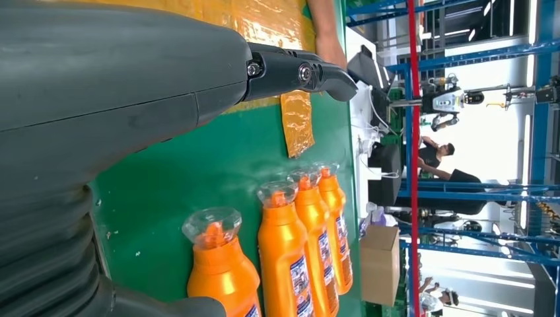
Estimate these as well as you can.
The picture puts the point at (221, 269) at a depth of 0.312 m.
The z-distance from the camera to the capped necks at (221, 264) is 0.313 m.
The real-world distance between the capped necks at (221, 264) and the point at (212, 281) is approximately 0.020 m.
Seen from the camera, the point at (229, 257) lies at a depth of 0.317 m.
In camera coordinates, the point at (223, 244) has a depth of 0.314 m.
